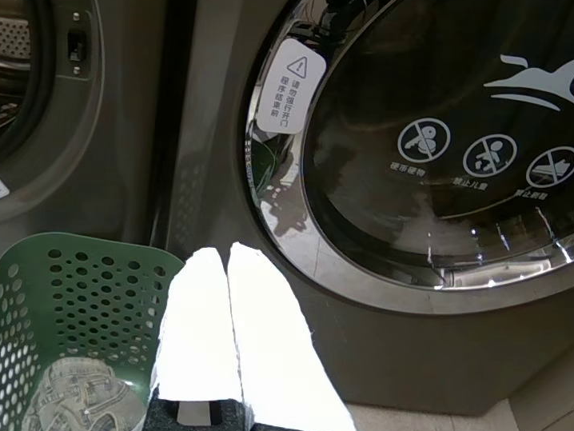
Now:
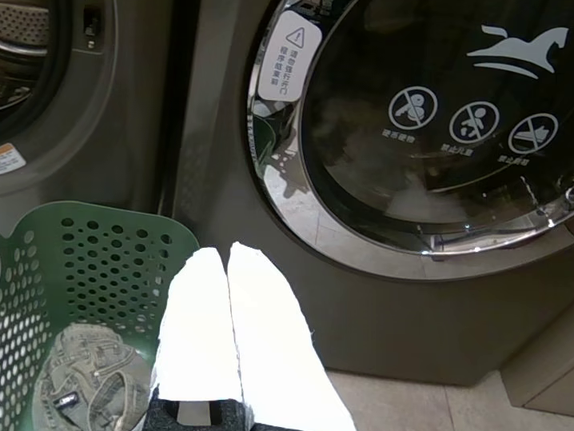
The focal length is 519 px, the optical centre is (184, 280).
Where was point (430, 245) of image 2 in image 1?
[440, 275]
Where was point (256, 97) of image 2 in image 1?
[255, 124]
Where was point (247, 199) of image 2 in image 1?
[243, 228]
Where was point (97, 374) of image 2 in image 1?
[88, 412]
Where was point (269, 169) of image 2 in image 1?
[263, 202]
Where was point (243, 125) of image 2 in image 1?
[240, 151]
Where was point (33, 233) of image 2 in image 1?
[17, 266]
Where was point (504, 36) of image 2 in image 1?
[524, 66]
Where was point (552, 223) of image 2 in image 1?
[570, 257]
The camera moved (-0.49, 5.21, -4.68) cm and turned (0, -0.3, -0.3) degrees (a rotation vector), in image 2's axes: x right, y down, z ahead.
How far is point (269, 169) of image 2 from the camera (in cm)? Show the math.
Match in image 1: (263, 202)
Lens distortion: small
Corrected for the turn = (263, 202) rotated by (0, 0.3, 0.3) degrees = (266, 202)
Parallax in y = 202 - 169 = 33 px
Pixels from centre = 202 - 280 = -78 px
Depth = (focal length · move down - pixels from centre · move ahead) / parallax = (519 · 5.21 - (-78) · (-4.68)) / 33 = (2703.99 - 365.04) / 33 = 2338.95 / 33 = 70.9 cm
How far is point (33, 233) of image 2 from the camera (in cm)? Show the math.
Match in image 1: (17, 266)
Lens distortion: small
Corrected for the turn = (17, 266) rotated by (0, 0.3, 0.3) degrees = (20, 265)
Parallax in y = 265 - 233 = 32 px
Pixels from centre = 265 - 280 = -15 px
Depth = (focal length · move down - pixels from centre · move ahead) / parallax = (519 · 5.21 - (-15) · (-4.68)) / 32 = (2703.99 - 70.2) / 32 = 2633.79 / 32 = 82.3 cm
